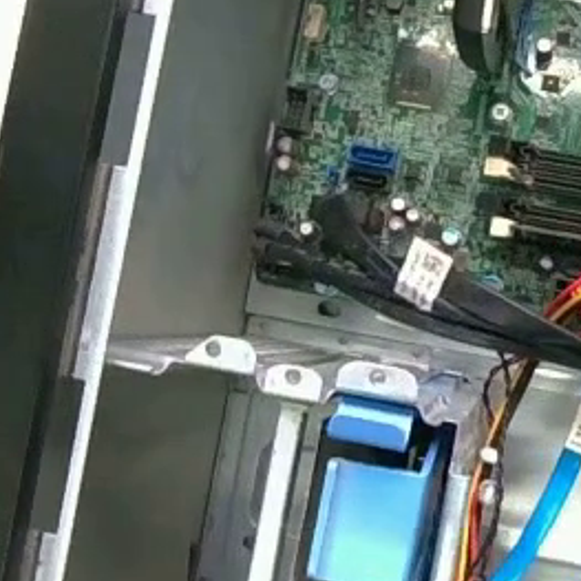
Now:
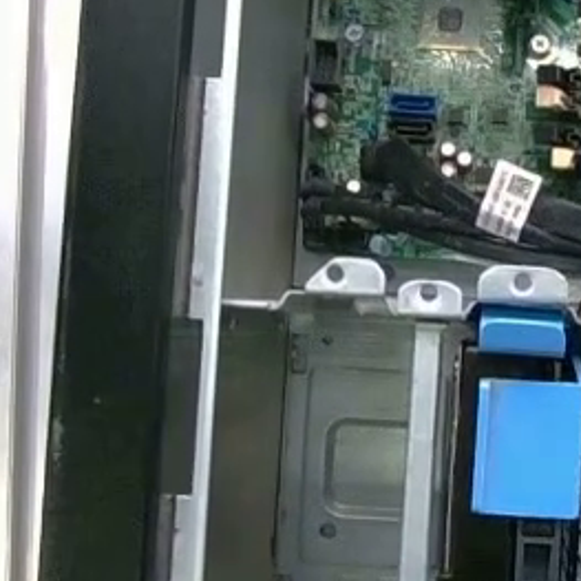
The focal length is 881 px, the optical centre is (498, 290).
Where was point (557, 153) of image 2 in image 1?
[497, 222]
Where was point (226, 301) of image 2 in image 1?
[111, 362]
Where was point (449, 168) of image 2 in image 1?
[397, 223]
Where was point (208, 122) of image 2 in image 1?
[110, 205]
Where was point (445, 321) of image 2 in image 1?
[306, 403]
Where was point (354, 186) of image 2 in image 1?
[306, 229]
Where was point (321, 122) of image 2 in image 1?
[284, 164]
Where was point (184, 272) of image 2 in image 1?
[73, 336]
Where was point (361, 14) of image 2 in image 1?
[336, 64]
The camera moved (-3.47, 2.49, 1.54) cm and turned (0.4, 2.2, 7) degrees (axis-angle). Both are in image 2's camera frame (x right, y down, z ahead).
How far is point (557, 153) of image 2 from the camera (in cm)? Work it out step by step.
In image 1: (497, 222)
Lens distortion: small
Corrected for the turn = (497, 222) rotated by (-0.4, -2.2, -7) degrees = (455, 231)
Shift in x = 455 - 557 = -102 px
Pixels from centre = 455 - 498 = -43 px
Depth = (focal length * move right - pixels from centre * move ahead) / shift = (881 * (-3.47) - (-43) * 1.54) / (-102) = (-3057.07 - (-66.22)) / (-102) = -2990.85 / (-102) = 29.3 cm
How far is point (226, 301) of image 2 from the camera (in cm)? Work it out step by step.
In image 1: (111, 362)
Lens distortion: small
Corrected for the turn = (111, 362) rotated by (-0.4, -2.2, -7) degrees = (82, 419)
Shift in x = 82 - 226 = -144 px
Pixels from centre = 82 - 498 = -416 px
Depth = (focal length * move right - pixels from centre * move ahead) / shift = (881 * (-3.47) - (-416) * 1.54) / (-144) = (-3057.07 - (-640.64)) / (-144) = -2416.43 / (-144) = 16.8 cm
